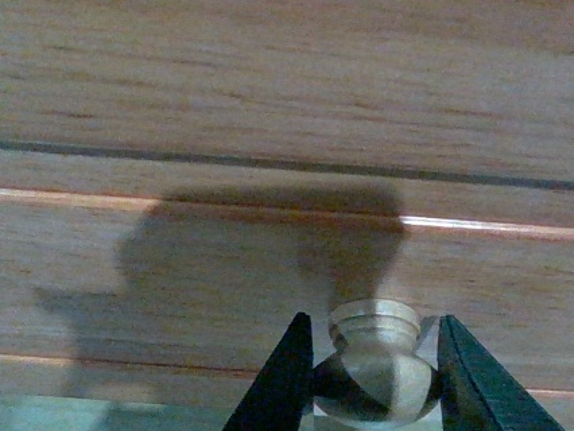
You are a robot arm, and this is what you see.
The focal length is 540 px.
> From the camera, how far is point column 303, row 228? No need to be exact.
Depth: 0.08 m.
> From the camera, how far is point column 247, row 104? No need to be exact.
Depth: 0.06 m.
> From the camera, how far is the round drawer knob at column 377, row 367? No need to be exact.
Depth: 0.09 m.
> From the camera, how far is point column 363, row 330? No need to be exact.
Depth: 0.09 m.
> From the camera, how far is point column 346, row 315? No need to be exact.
Depth: 0.10 m.
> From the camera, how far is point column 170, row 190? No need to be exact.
Depth: 0.08 m.
